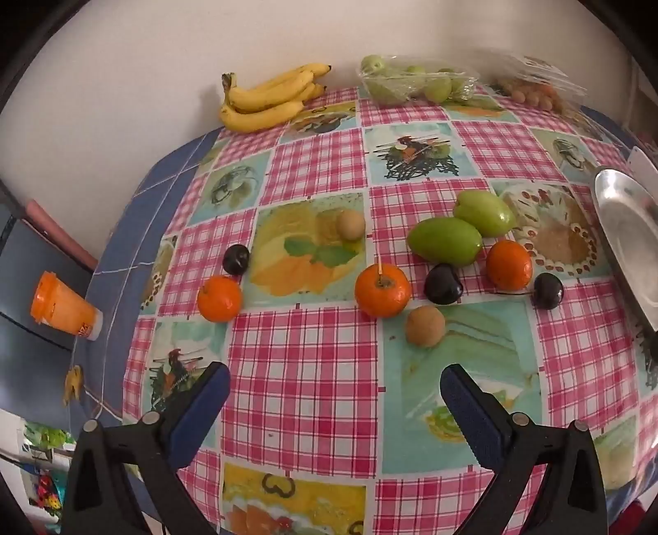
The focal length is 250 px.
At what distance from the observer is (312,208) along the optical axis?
0.241 metres

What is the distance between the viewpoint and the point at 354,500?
0.122 m

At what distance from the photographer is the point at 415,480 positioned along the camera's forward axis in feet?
0.392

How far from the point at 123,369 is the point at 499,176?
0.485 metres

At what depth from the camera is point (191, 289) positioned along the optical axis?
241 mm

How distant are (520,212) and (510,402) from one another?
6.56 inches

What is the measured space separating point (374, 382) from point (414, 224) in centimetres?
13.3

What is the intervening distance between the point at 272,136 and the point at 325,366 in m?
0.355

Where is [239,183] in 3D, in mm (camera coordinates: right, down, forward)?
(-126, -143, 303)

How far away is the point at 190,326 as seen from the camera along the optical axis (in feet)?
0.719

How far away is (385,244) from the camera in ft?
0.666

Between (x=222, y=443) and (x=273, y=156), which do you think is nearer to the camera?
(x=222, y=443)

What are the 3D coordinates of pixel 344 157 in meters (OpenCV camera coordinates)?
(0.013, -0.155, 0.267)

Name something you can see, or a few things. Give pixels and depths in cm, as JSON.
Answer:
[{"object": "glossy checked tablecloth", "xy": [304, 371], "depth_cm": 17.3}]

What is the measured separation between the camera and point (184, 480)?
14.9cm

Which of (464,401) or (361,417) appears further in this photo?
(361,417)

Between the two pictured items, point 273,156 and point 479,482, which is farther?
point 273,156

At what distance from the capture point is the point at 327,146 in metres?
0.285
